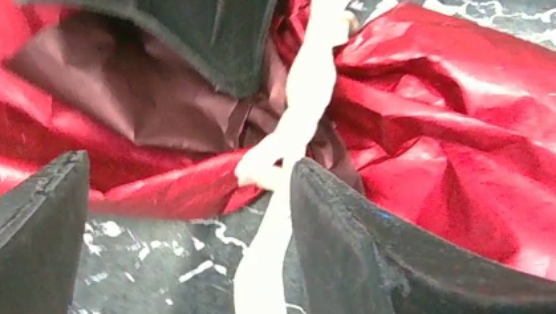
Question: Estimate how far from the lens point (419, 162) is. (in millimetres) Roughly is fine.
Answer: Roughly 220 mm.

Question: Please give distance of point (296, 68) from point (19, 8). (in millimetres) Roughly is fine.
Answer: ~120 mm

Question: Point (186, 249) — depth (millimetres)? Roughly is fine.
Answer: Close to 270 mm.

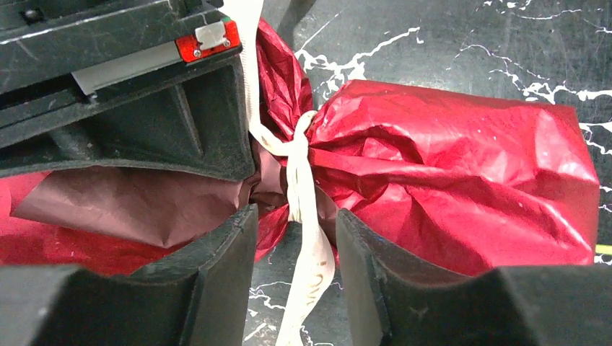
Question: Estimate how far from the lens point (226, 174) is. (in millimetres) Roughly is fine.
Answer: Roughly 151 mm.

Question: Please give distance of point (392, 210) from point (313, 120). (in millimetres) Roughly is fine.
Answer: ~59 mm

Question: Point (473, 151) — depth (millimetres)? Roughly is fine.
Answer: Close to 134 mm.

